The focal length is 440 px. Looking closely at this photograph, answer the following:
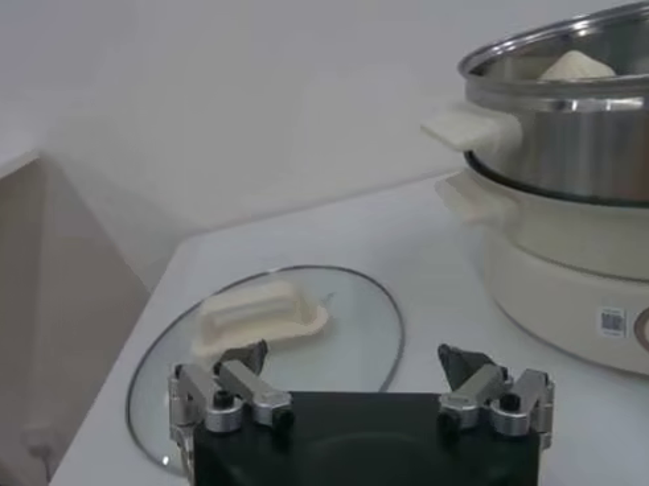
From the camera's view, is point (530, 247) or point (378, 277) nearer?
point (530, 247)

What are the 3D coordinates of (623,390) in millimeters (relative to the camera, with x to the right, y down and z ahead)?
(215, 106, 303)

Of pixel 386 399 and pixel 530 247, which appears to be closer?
pixel 386 399

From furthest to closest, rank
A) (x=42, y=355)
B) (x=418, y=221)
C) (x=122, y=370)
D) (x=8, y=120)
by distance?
(x=42, y=355) > (x=8, y=120) > (x=418, y=221) > (x=122, y=370)

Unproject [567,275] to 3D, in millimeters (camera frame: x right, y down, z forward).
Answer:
(172, 23, 301)

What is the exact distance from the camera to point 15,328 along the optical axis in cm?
82.8

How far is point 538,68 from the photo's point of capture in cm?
42.1

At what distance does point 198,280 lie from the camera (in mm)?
609

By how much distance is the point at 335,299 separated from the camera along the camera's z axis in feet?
1.607

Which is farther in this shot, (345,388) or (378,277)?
(378,277)

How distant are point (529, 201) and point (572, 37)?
0.236 meters

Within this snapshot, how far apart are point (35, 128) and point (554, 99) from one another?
0.711 metres

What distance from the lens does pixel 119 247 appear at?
2.490ft

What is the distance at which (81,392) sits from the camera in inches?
35.79

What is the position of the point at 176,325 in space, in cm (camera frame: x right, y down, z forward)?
(-17.6, 9.9, 52.3)

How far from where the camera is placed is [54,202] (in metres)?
0.719

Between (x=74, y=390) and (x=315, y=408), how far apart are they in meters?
0.941

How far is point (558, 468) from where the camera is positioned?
26.8 centimetres

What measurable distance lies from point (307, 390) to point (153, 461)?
0.449 feet

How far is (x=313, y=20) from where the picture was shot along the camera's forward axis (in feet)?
1.973

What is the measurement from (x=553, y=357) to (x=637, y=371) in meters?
0.060

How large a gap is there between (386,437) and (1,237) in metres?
0.830

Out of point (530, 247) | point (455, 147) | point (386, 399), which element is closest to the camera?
point (386, 399)
